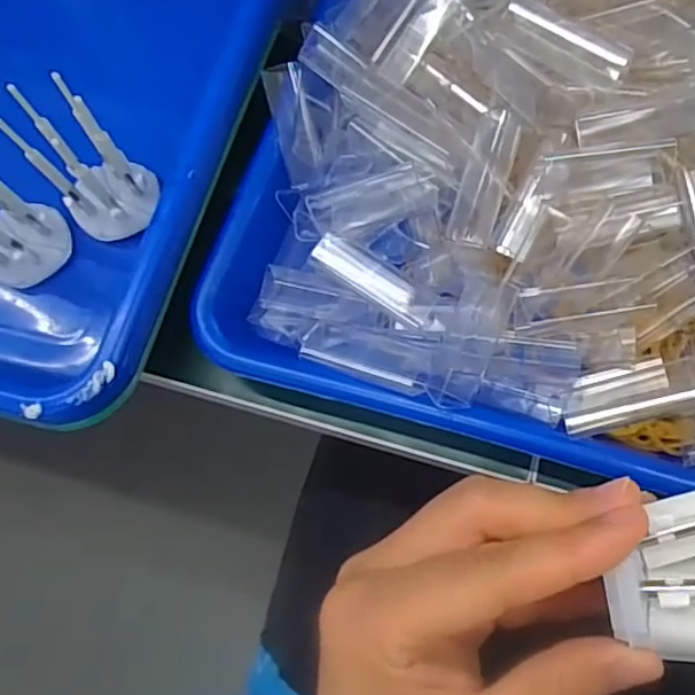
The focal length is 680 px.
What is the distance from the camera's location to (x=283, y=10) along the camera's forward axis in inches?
13.89

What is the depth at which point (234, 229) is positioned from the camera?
323 mm

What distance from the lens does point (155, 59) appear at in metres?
0.431

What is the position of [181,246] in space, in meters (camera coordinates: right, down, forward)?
(-0.072, -0.047, 0.320)

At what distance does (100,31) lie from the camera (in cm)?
40.8

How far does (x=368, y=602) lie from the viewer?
0.617 ft

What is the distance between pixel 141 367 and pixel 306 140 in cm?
12.5

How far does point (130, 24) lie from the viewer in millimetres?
416

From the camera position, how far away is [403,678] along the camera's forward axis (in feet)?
0.606

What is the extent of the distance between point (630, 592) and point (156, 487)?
1.302 m

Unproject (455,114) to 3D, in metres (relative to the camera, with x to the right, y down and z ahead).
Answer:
(0.051, -0.109, 0.308)

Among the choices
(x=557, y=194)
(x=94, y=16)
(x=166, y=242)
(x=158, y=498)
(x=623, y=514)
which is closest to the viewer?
(x=623, y=514)

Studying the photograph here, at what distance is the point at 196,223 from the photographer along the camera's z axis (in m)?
0.325

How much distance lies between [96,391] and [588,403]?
0.666 ft

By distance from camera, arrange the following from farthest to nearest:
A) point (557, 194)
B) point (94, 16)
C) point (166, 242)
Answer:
point (94, 16)
point (166, 242)
point (557, 194)

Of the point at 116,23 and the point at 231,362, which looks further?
the point at 116,23

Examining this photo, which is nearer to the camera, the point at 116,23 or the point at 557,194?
the point at 557,194

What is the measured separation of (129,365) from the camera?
0.302 m

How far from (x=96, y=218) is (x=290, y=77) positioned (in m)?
0.109

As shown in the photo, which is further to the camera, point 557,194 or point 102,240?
point 102,240

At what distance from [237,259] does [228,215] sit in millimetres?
23

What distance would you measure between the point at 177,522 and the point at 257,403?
1.167 metres

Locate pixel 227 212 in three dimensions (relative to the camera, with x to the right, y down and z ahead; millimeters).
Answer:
(-54, -64, 327)
